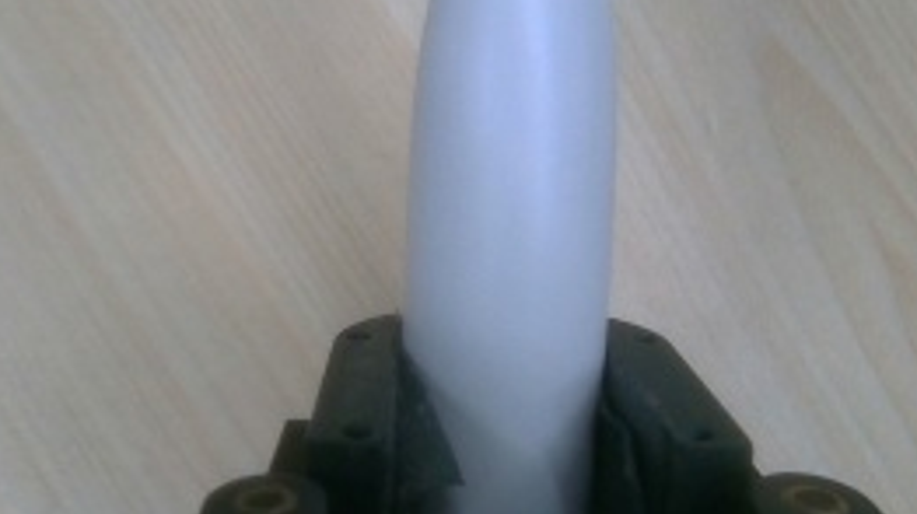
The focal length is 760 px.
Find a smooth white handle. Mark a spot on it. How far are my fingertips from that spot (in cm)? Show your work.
Where the fingertips would meet: pixel (482, 369), depth: about 11.2 cm
Smooth white handle: pixel (512, 169), depth: about 8.1 cm
Ahead = object depth - fingertip depth = 8.1 - 11.2 = -3.1 cm
Right of the fingertips: about 0.1 cm
Down from the fingertips: about -2.3 cm
Straight-line distance = sqrt(ahead^2 + right^2 + down^2) = sqrt((-3.1)^2 + 0.1^2 + (-2.3)^2) = 3.9 cm
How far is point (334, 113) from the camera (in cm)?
16.9
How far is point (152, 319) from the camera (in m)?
0.17
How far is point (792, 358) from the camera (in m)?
0.18
